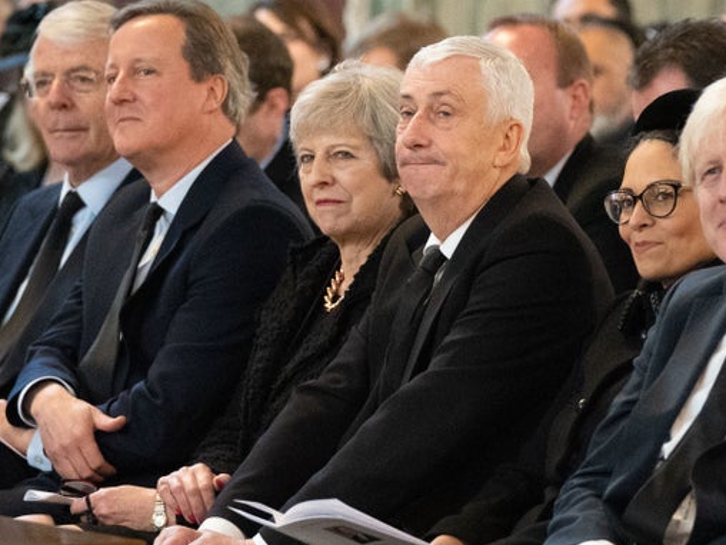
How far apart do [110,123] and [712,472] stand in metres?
3.33

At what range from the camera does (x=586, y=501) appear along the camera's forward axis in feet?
18.3

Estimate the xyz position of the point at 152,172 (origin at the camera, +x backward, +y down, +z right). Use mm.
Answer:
(-8071, -252, -530)

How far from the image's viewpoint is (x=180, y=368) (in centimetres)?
743

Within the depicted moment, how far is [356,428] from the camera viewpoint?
6.72 meters

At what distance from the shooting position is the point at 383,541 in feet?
18.0

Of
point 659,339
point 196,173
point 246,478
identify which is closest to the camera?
point 659,339

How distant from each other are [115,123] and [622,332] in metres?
2.29

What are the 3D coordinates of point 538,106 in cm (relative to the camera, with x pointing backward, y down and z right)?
(-854, -44, 47)

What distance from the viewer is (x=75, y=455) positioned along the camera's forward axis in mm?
7528

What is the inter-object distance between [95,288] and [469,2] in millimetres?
5766

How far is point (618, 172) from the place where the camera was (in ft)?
26.2

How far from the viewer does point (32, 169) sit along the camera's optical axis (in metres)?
11.3

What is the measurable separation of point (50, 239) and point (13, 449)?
1019mm

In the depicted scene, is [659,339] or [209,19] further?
[209,19]

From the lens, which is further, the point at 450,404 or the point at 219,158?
the point at 219,158

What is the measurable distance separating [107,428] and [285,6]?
15.3 ft

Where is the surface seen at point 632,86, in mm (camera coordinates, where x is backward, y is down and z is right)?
(-8050, -468, 678)

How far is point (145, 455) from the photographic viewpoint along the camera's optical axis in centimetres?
748

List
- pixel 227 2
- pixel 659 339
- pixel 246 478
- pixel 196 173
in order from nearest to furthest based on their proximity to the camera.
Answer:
pixel 659 339 → pixel 246 478 → pixel 196 173 → pixel 227 2

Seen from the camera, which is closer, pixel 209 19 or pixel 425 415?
pixel 425 415

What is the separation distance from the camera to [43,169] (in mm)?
11294

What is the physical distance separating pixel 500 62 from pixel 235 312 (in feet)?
4.01
